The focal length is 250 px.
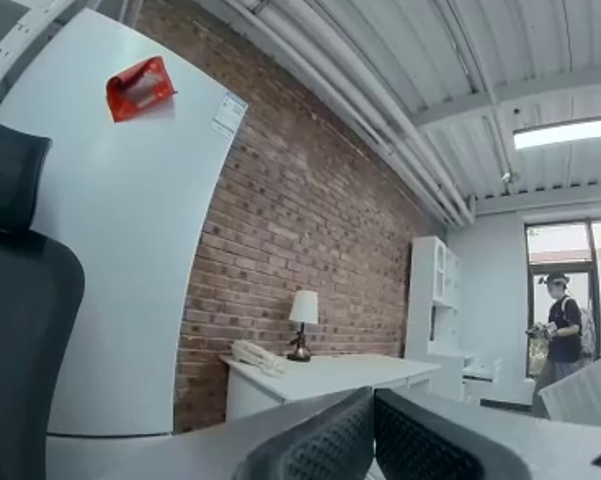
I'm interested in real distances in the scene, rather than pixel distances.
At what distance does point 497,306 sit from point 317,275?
2.536 metres

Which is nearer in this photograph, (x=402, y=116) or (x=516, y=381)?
(x=402, y=116)

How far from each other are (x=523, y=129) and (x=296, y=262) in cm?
196.3

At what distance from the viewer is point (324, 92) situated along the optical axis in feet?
5.604

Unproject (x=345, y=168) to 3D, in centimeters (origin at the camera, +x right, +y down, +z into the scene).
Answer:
(32.8, -55.1, 186.2)

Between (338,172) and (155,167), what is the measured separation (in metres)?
1.471

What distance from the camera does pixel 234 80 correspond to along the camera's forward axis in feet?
4.366

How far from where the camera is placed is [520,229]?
2.447m

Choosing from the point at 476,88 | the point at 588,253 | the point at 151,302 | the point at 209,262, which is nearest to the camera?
the point at 151,302

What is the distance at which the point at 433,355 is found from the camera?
1789mm

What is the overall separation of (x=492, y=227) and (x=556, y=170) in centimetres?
113.8

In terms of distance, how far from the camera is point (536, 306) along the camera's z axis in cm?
215.1

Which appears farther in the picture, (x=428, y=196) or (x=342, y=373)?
(x=428, y=196)

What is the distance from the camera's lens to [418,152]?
211.0cm

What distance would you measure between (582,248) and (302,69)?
12.413 feet

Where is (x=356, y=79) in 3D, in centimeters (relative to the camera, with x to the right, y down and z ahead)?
(34.3, -115.8, 160.0)

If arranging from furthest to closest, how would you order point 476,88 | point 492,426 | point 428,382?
point 476,88
point 428,382
point 492,426

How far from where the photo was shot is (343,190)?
1.825 meters

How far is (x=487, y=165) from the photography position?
2.308m

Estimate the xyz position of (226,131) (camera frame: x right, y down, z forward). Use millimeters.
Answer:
(-194, -274, 625)

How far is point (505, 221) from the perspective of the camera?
2622 millimetres

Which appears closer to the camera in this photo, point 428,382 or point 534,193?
point 428,382

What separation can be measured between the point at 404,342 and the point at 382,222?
3.972 ft
